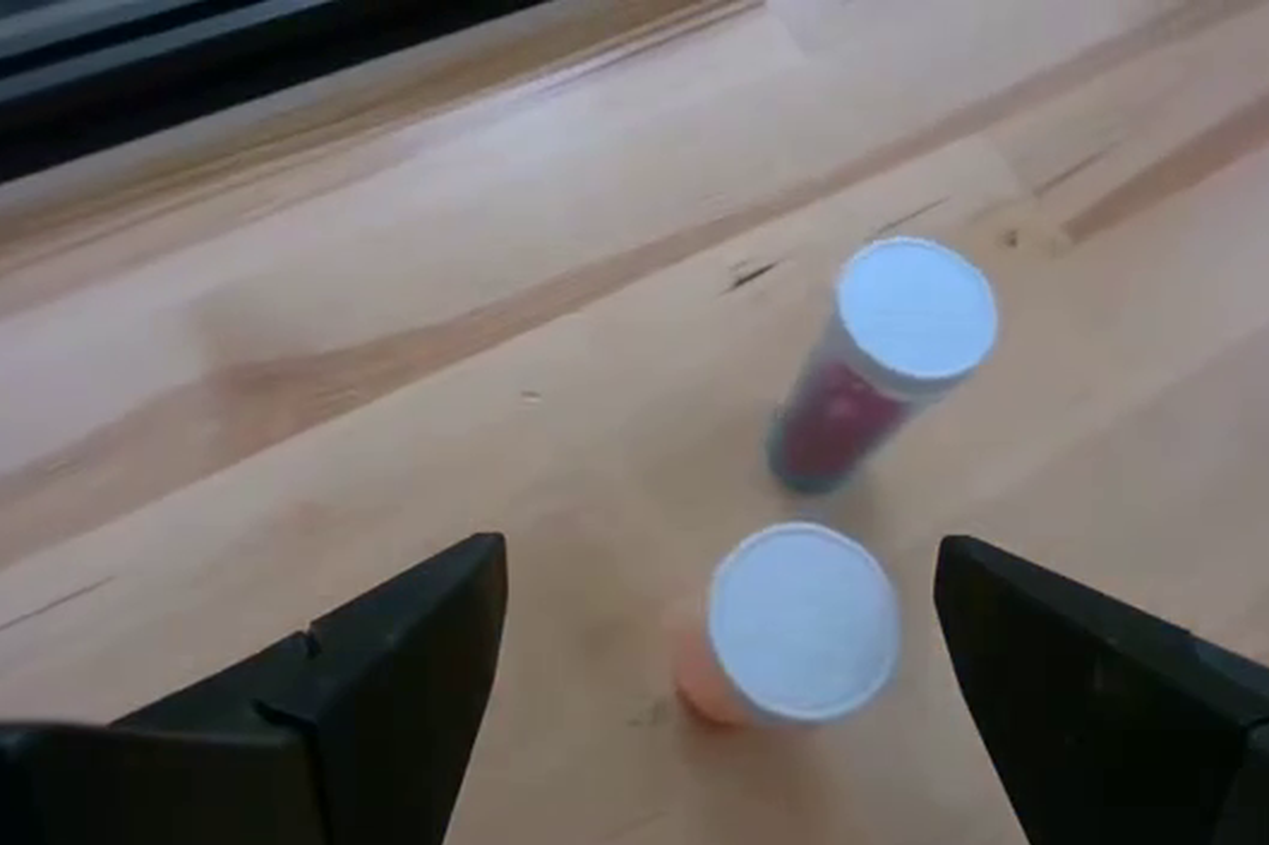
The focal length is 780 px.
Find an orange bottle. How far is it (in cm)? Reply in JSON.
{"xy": [788, 630], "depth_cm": 10.2}
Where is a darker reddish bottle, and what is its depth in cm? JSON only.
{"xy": [879, 361], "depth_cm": 12.0}
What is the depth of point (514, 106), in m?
0.212
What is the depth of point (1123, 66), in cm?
24.1
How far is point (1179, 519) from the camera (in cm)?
18.3
